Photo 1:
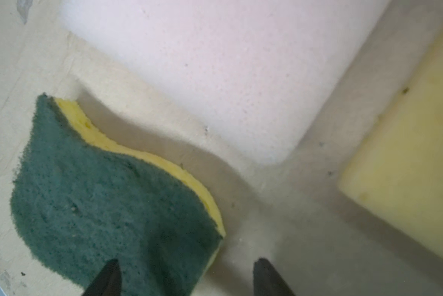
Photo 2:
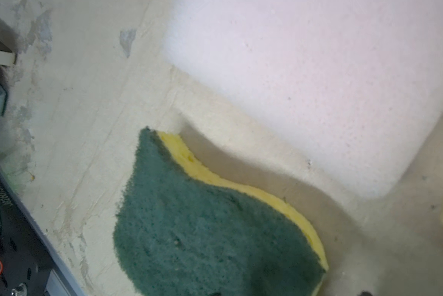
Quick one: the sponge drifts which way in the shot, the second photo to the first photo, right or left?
left
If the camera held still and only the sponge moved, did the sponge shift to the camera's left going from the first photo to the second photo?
no
